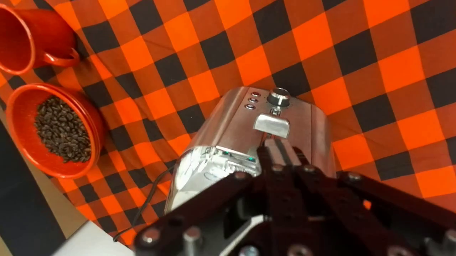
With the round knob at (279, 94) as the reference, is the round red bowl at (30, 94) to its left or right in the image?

left

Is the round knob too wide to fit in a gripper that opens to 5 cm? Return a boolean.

false

